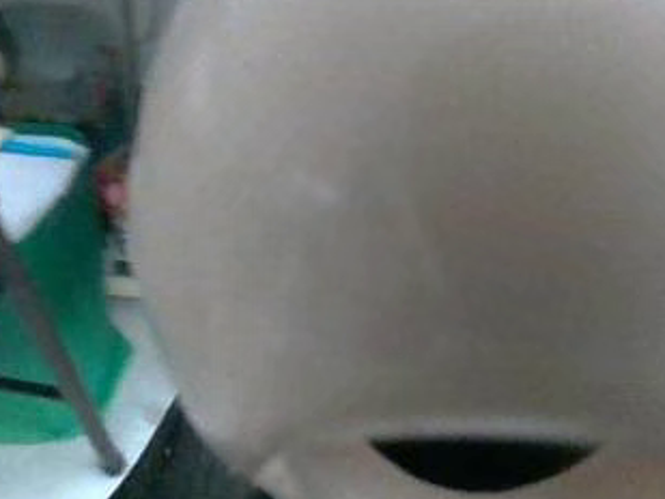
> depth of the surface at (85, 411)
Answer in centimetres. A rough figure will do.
roughly 77 centimetres
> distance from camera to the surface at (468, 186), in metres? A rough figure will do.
roughly 0.06 metres
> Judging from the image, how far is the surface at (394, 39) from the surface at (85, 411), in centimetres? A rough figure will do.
roughly 77 centimetres
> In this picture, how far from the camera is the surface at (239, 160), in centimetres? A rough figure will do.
roughly 6 centimetres
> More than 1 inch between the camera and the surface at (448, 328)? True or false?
true
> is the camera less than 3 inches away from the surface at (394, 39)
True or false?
true
